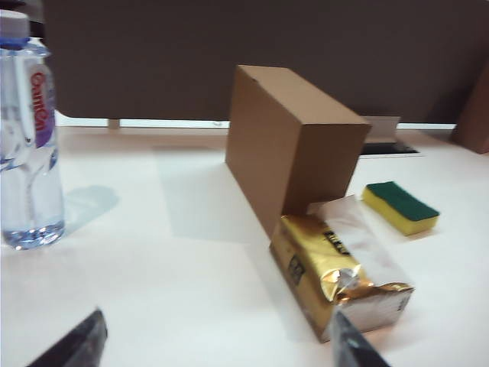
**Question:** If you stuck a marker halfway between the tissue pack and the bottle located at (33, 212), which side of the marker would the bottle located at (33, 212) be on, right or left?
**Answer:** Left

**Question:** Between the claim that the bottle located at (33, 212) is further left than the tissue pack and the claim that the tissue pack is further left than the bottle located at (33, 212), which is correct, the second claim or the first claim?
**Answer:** The first claim

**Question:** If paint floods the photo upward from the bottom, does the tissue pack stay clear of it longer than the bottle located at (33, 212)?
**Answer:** No

